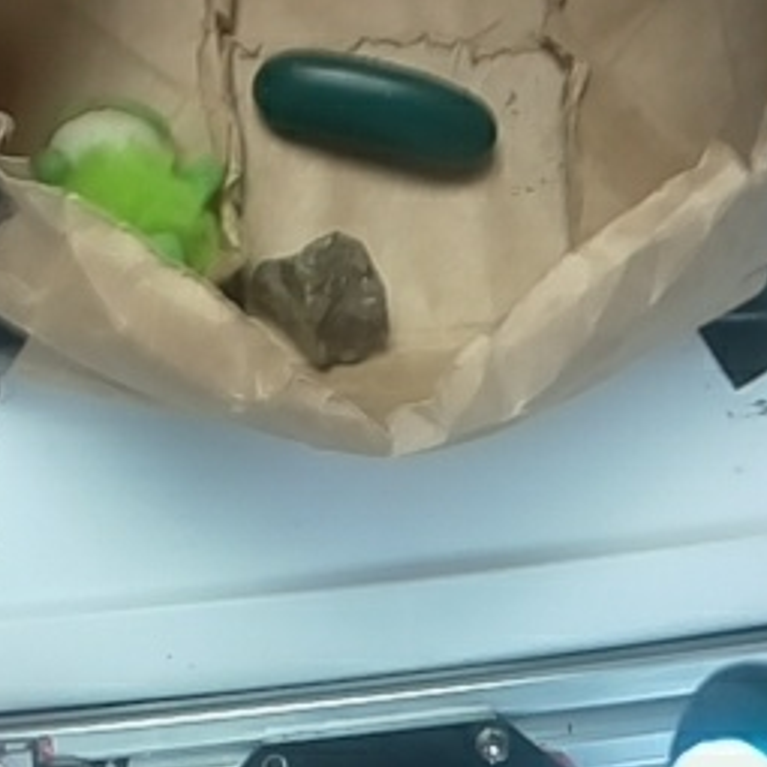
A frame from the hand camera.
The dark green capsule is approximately 27 millimeters in width.
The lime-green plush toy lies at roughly 261 millimeters from the camera.
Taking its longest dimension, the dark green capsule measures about 72 millimeters.
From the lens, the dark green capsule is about 285 millimeters away.
